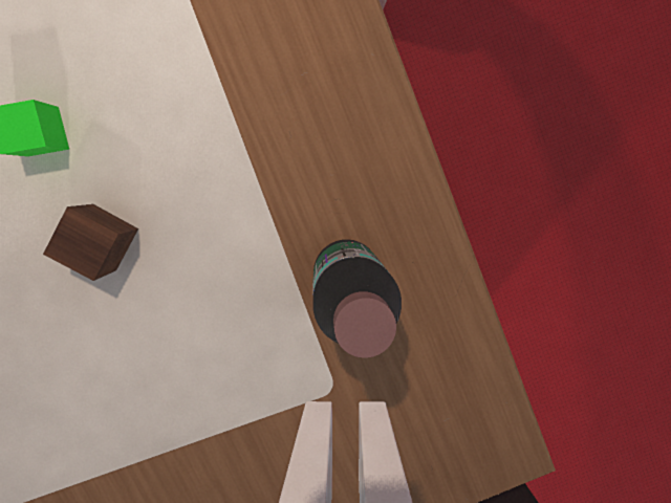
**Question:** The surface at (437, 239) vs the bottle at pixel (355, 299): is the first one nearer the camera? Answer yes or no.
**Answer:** no

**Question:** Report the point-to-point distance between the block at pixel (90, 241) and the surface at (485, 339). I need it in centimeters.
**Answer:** 30.5

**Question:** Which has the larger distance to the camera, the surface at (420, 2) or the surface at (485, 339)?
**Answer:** surface at (420, 2)

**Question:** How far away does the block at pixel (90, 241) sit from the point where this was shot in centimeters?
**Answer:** 31.4

